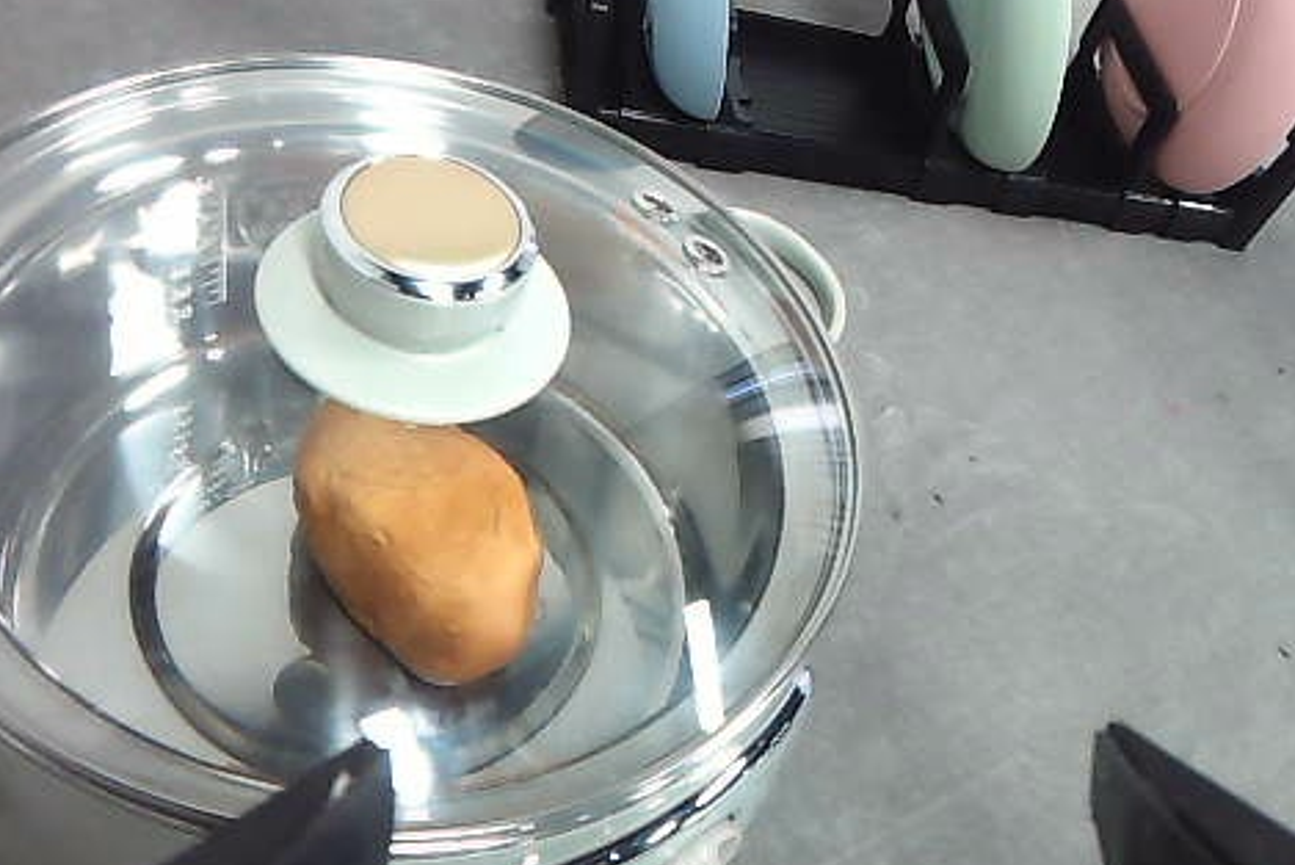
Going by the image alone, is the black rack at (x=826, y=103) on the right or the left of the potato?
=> Right.
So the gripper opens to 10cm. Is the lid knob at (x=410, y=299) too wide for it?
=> No.
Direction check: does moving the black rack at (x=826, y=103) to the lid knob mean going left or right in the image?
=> Left.
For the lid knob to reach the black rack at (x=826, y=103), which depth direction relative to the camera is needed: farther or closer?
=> Farther.
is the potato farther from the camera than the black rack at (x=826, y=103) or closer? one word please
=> Closer.
